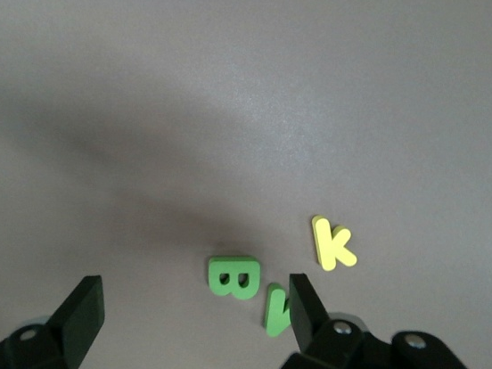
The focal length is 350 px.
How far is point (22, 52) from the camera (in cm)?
19.5
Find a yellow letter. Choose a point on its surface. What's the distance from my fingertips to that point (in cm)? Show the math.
Where the fingertips would meet: at (196, 282), depth: about 16.4 cm
Yellow letter: at (332, 243), depth: about 20.9 cm
Forward = object depth - fingertip depth = 20.9 - 16.4 = 4.5 cm
Right of the fingertips: about 8.0 cm
Down from the fingertips: about -0.7 cm
Distance = sqrt(forward^2 + right^2 + down^2) = sqrt(4.5^2 + 8.0^2 + (-0.7)^2) = 9.2 cm
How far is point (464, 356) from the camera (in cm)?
23.0
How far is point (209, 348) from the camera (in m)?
0.22
